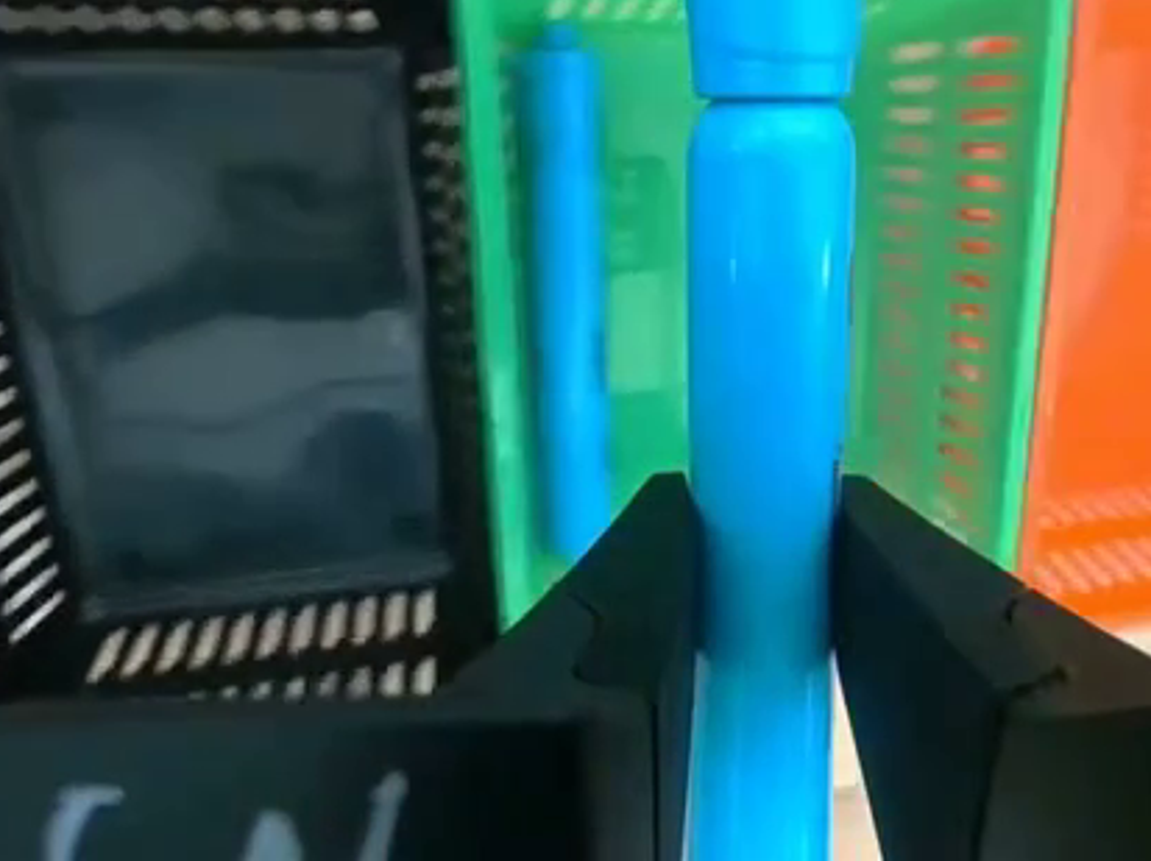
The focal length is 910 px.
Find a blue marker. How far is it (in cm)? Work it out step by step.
Pixel: (561, 93)
Edges: (534, 294), (604, 293)
Span in the image = √((604 − 534)² + (294 − 293)²) = 70 px
True span ≈ 1.5 cm
Depth = focal length × true span / span in the image = 910 × 1.5 / 70 = 19.5 cm
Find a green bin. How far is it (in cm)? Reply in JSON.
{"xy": [951, 107], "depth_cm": 20.1}
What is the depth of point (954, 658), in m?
0.065
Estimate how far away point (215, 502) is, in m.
0.210
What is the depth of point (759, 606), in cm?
9.1
